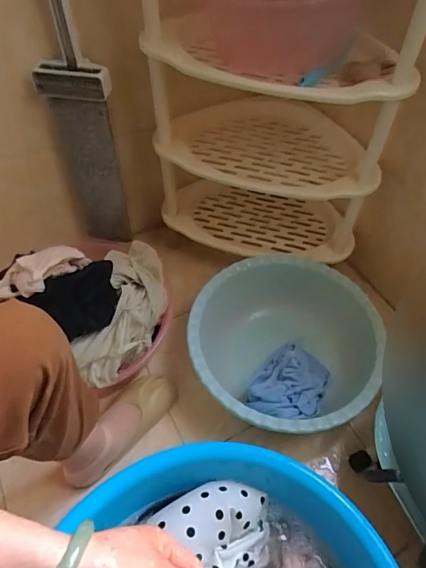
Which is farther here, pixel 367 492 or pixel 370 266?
pixel 370 266

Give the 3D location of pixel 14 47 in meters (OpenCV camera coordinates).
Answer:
(-0.318, -0.385, 0.684)

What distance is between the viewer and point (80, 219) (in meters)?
0.942

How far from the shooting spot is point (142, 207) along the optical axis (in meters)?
1.064

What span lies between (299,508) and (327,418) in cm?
14.2

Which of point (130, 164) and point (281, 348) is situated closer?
point (281, 348)

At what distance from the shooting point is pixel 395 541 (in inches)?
26.10

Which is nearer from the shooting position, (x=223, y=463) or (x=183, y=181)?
(x=223, y=463)

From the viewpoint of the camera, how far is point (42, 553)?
0.295m

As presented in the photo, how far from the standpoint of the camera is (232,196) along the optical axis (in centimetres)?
104.8

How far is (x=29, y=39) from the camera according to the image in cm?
68.0

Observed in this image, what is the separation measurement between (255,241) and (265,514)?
1.889 feet

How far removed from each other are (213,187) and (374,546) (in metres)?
0.814

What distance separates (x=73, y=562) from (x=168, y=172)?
83.5 centimetres

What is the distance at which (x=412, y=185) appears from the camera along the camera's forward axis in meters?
0.809

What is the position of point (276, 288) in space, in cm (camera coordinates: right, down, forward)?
(14.1, 1.0, 87.9)

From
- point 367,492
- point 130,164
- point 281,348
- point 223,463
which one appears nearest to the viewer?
point 223,463

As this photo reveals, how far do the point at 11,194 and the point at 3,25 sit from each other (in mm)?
321

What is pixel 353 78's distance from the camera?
0.647 metres

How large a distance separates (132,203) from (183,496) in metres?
0.707

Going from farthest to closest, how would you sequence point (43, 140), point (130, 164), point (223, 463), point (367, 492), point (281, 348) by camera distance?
1. point (130, 164)
2. point (281, 348)
3. point (43, 140)
4. point (367, 492)
5. point (223, 463)

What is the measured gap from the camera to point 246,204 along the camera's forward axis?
3.446 feet

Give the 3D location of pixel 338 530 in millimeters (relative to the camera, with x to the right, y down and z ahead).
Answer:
(179, 347, 565)
